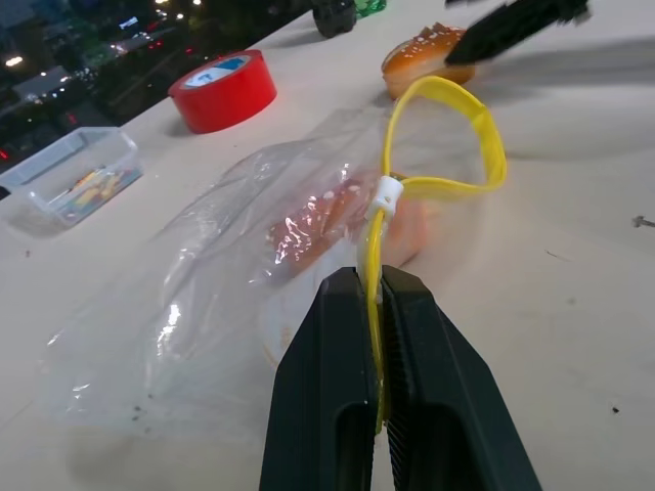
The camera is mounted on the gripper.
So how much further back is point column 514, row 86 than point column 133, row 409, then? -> Approximately 11.1 centimeters.
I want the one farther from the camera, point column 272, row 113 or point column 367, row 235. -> Point column 272, row 113.
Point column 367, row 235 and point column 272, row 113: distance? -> Approximately 36.0 centimeters.
